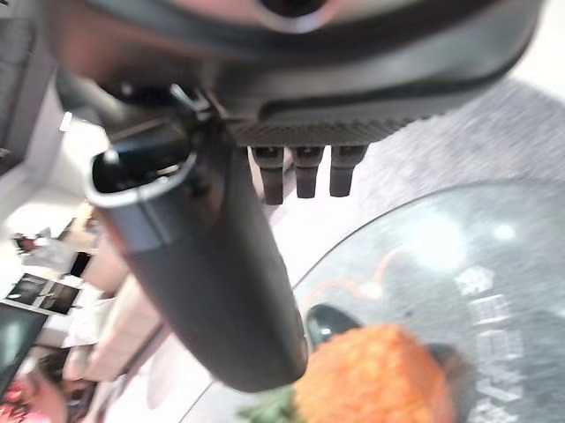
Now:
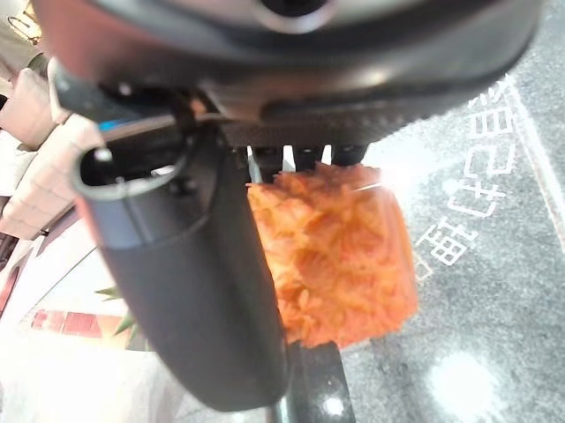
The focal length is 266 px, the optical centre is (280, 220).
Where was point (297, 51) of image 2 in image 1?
on the gripper
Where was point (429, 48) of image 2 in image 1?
on the gripper
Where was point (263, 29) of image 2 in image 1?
on the gripper
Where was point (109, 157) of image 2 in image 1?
on the gripper
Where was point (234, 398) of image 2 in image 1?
on the gripper
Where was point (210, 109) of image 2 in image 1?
on the gripper
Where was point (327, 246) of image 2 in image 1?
out of view
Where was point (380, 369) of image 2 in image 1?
out of view
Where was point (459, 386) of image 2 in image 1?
out of view
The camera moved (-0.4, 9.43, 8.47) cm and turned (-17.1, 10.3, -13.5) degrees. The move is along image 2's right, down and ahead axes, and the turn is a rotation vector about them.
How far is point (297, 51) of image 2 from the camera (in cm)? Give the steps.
Match in image 1: it moves with the camera, so can't triangulate
Estimated depth ≈ 4.2 cm
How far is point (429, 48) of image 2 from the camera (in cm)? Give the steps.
Match in image 1: it moves with the camera, so can't triangulate
Estimated depth ≈ 4.3 cm
